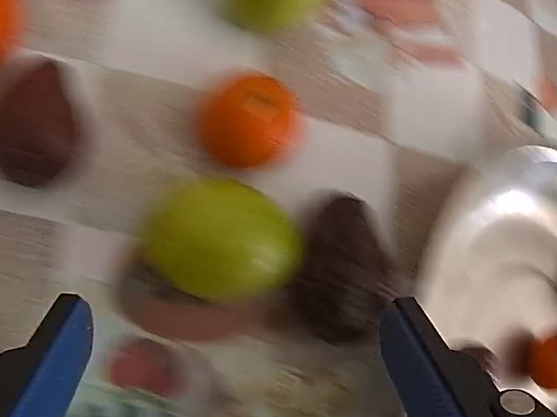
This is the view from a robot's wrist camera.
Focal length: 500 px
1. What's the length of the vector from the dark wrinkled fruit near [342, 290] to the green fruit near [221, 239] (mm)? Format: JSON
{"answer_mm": 46}
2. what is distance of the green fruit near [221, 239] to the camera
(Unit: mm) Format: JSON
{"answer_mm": 146}
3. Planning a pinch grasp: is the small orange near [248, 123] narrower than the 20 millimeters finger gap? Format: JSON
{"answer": false}
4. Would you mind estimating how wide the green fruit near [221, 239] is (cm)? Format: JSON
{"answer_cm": 4.5}
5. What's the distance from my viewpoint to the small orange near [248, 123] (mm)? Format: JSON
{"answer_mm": 167}
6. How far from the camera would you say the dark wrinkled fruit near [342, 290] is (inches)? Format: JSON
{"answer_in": 6.3}
